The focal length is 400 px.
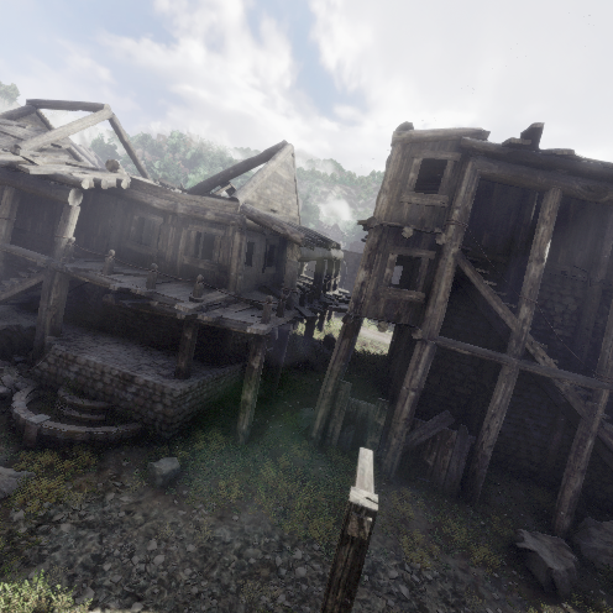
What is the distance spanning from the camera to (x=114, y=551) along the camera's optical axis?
7.91 metres

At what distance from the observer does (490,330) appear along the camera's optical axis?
42.5 feet

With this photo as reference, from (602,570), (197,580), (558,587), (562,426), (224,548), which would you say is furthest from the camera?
(562,426)

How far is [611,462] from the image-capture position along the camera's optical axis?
12298 mm

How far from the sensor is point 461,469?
36.6 ft

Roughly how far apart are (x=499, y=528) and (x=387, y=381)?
21.8 feet

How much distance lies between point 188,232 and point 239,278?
2.48 metres

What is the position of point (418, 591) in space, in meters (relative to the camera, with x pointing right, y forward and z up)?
(2.34, 8.42, -5.94)

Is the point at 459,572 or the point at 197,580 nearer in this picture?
the point at 197,580

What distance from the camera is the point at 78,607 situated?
6.91 meters

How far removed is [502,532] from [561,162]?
32.2ft

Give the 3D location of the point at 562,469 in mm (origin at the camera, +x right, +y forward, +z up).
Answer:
(8222, 12716, -5183)

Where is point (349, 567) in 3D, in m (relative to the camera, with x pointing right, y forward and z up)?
(0.42, 3.92, -2.53)

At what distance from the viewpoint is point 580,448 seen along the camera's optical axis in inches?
418

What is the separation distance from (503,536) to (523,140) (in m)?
10.1

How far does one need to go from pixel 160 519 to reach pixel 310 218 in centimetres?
5886

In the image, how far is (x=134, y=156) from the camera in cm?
2108

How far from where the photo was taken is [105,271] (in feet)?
39.6

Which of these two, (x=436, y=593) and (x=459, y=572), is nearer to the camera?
(x=436, y=593)

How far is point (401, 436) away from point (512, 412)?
14.3ft

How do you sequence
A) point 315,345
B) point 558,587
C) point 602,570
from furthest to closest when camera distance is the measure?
1. point 315,345
2. point 602,570
3. point 558,587

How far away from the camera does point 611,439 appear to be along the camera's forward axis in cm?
1049
